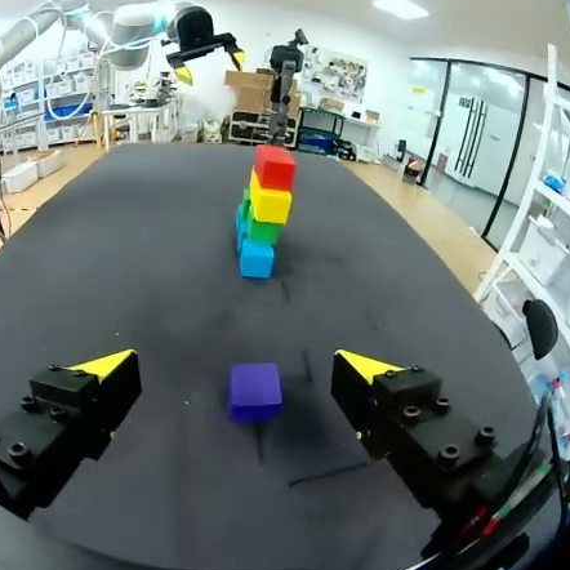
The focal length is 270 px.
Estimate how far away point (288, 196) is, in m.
0.251
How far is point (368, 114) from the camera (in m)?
3.865
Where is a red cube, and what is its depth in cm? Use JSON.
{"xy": [276, 168], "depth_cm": 24.6}
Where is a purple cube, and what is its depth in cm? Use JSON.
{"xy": [255, 400], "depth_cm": 14.6}
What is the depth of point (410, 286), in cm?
30.1
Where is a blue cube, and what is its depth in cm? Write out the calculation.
Location: (255, 255)
Endpoints: (240, 257), (274, 257)
Apparent span = 274 − 240 = 34 px
Actual span ≈ 3.4 cm
Distance = focal length × actual span ÷ apparent span = 270 × 3.4 ÷ 34 = 27.0 cm
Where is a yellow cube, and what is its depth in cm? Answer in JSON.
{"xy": [270, 204], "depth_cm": 25.5}
